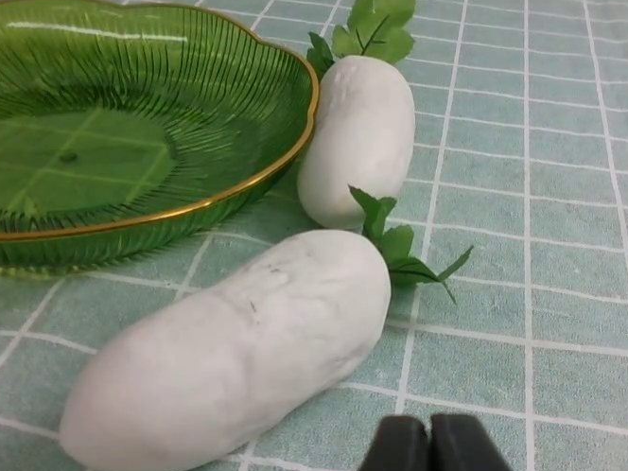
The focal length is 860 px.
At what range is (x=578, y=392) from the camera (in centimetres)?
32.0

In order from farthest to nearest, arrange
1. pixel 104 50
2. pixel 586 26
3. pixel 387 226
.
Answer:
pixel 586 26, pixel 104 50, pixel 387 226

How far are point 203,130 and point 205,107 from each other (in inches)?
0.91

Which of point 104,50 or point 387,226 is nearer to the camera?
point 387,226

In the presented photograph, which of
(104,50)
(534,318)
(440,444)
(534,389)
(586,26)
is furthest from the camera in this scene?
(586,26)

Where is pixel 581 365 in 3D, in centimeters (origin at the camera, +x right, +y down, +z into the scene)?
(10.6, 5.2, 33.1)

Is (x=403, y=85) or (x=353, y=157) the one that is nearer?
(x=353, y=157)

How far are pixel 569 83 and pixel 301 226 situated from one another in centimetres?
24.7

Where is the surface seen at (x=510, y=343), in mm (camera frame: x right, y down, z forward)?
(79, 44, 341)

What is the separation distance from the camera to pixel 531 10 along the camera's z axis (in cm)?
65.5

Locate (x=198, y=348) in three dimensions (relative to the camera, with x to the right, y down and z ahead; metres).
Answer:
(-0.034, 0.034, 0.261)

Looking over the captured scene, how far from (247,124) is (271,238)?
10.2cm

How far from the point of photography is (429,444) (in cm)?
10.3

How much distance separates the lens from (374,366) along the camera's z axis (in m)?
0.328

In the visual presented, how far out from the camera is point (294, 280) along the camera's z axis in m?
0.285

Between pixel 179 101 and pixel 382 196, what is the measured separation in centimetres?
17.0

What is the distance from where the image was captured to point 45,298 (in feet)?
1.164

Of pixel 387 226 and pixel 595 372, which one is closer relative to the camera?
pixel 595 372

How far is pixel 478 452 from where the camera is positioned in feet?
0.326

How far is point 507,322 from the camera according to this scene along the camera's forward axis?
352 millimetres

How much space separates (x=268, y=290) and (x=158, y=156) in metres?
0.192

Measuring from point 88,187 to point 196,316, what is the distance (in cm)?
17.7

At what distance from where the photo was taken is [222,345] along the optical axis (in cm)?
26.3
